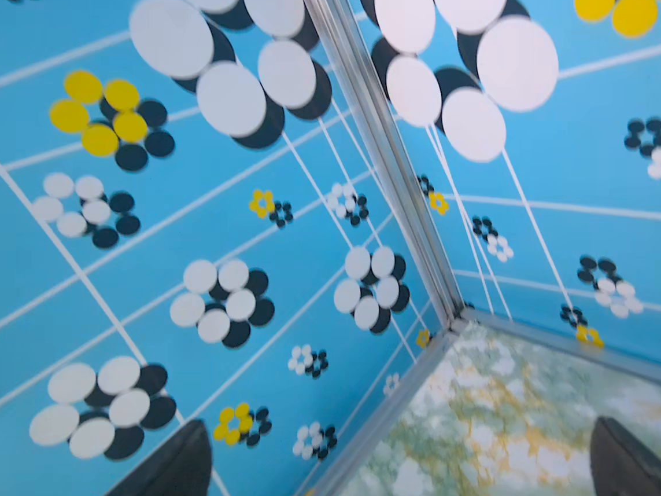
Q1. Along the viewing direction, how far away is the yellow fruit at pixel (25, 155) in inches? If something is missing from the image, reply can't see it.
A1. can't see it

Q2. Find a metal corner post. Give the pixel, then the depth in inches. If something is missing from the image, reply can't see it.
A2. (384, 121), 21.7 inches

